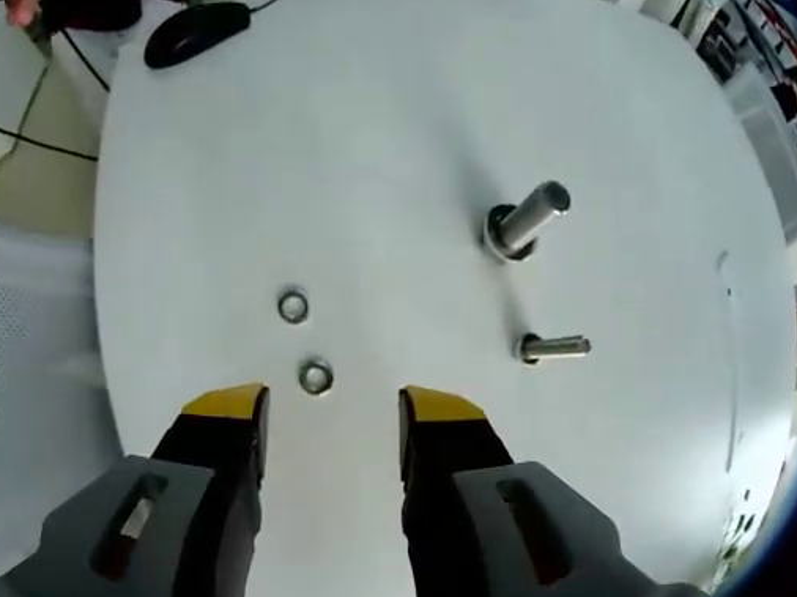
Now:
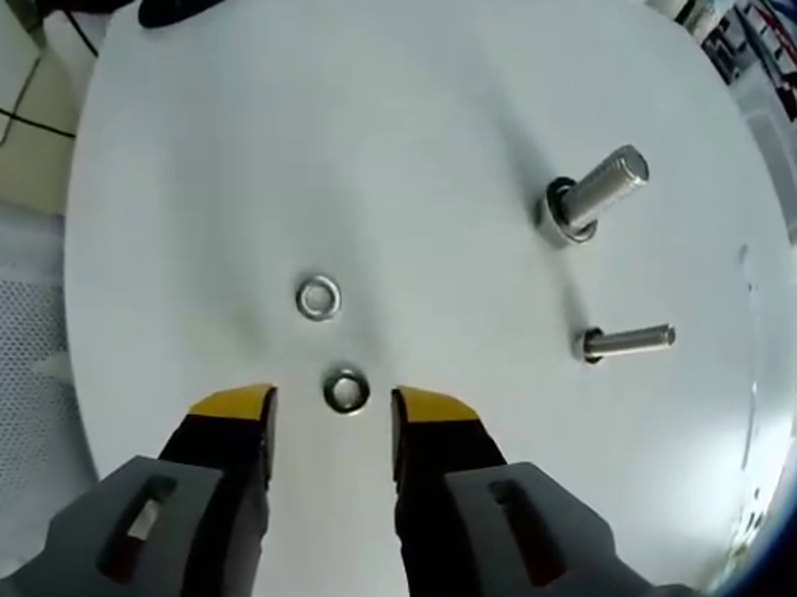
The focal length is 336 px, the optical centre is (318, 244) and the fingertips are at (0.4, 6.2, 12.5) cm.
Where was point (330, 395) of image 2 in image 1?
[303, 381]
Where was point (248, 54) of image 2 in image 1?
[242, 98]
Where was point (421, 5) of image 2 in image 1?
[396, 42]
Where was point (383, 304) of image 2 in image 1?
[345, 311]
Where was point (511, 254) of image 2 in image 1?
[455, 271]
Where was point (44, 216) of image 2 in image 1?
[75, 238]
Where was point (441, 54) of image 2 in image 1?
[409, 92]
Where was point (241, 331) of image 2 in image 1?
[237, 333]
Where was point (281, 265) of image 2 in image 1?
[266, 281]
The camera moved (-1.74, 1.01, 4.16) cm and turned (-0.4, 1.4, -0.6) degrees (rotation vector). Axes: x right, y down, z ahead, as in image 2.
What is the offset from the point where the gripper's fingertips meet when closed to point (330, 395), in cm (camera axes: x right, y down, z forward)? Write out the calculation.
Same point in image 1: (303, 381)
Lens distortion: small
Corrected for the turn = (303, 381) rotated by (0.4, -1.4, 0.6) degrees = (293, 378)
Shift in x = 293 − 330 = -37 px
Pixels from centre = 293 − 318 = -25 px
Depth = (focal length × move right − pixels from centre × move ahead) / shift = (336 × (-1.74) − (-25) × 4.16) / (-37) = (-584.64 − (-104)) / (-37) = -480.64 / (-37) = 13.0 cm
Right of the camera ≈ 0.5 cm
Down from the camera ≈ 6.3 cm
Offset = (right, down, depth) − fingertips = (0.5, 6.3, 13.0) − (0.4, 6.2, 12.5) = (0.1, 0.1, 0.5) cm
Between the fingers? yes
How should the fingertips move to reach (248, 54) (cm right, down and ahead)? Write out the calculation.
Same point in image 1: (242, 98)
Lens distortion: too large to triangulate
Estimated depth ≈ 18.8 cm
Right of the camera ≈ -4.5 cm
Down from the camera ≈ -12.3 cm
Offset = (right, down, depth) − fingertips = (-4.5, -12.3, 18.8) − (0.4, 6.2, 12.5) = (-4.9, -18.5, 6.3) cm
Between the fingers? no
